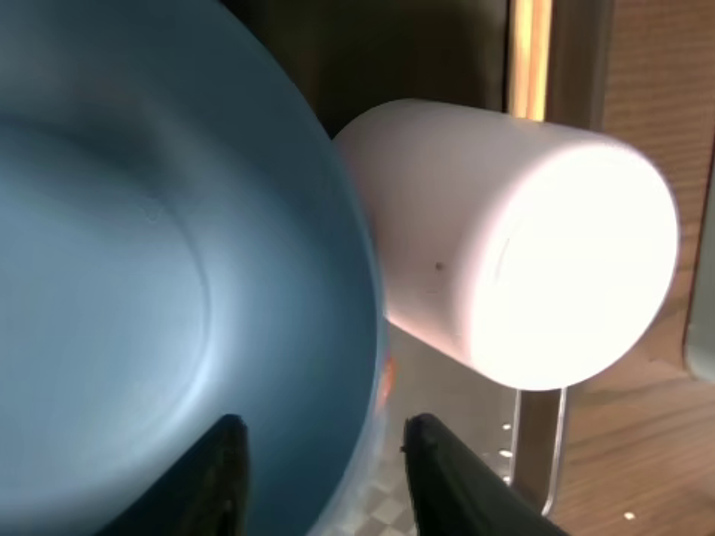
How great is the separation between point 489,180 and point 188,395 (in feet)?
0.38

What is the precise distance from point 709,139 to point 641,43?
0.06 metres

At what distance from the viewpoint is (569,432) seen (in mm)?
249

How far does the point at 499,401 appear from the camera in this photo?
8.75 inches

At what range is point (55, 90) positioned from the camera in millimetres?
120

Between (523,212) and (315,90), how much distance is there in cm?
8.9

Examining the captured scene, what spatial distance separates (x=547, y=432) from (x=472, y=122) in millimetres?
164

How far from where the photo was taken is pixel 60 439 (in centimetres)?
14.6

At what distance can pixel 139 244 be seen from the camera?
0.463 ft

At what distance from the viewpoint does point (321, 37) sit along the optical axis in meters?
0.15

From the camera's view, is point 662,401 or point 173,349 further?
point 662,401

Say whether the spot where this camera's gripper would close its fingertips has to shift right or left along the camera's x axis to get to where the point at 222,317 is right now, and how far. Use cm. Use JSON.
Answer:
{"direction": "left", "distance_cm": 3.5}

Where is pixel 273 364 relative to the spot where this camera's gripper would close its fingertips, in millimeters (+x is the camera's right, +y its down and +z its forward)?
(-18, -4, 52)

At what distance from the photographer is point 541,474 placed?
9.30 inches

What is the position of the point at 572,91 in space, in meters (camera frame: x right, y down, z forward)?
(0.082, -0.068, 0.191)

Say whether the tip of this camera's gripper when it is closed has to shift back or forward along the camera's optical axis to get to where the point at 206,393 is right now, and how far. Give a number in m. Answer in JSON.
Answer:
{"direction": "forward", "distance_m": 0.062}

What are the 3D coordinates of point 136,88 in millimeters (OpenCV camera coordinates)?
(-57, -46, 119)

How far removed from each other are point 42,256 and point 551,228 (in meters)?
0.13

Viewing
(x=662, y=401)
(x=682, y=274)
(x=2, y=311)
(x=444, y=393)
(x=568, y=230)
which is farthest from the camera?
(x=662, y=401)

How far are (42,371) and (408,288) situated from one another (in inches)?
4.44

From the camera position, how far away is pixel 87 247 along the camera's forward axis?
13.6 cm

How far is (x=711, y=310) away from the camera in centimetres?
24.4

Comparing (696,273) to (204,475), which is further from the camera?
(696,273)

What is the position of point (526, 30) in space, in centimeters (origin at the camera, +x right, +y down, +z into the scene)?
(6.0, -8.5, 17.6)

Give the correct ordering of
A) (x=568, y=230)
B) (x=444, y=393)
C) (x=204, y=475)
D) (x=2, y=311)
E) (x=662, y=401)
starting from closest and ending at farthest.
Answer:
(x=204, y=475), (x=568, y=230), (x=2, y=311), (x=444, y=393), (x=662, y=401)

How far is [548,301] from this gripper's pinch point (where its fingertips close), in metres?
0.06
